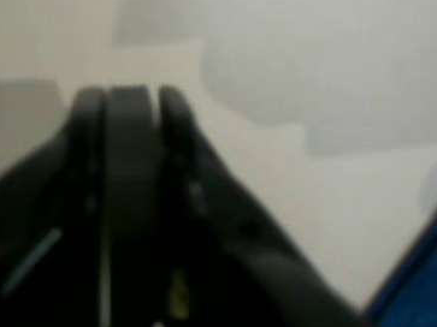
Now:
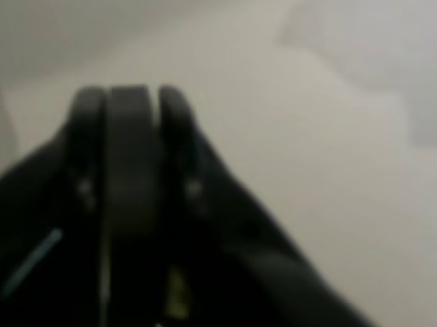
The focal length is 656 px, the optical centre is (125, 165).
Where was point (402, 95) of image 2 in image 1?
out of view
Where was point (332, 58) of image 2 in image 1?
out of view
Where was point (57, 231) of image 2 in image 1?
on the gripper
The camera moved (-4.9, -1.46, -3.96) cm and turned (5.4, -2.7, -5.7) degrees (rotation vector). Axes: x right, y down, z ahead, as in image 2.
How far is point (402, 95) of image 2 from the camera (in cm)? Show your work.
In image 1: out of view, so can't triangulate
Depth by eye: about 18.1 cm
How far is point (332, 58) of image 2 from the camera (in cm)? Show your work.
In image 1: out of view, so can't triangulate
Depth by eye: about 17.8 cm
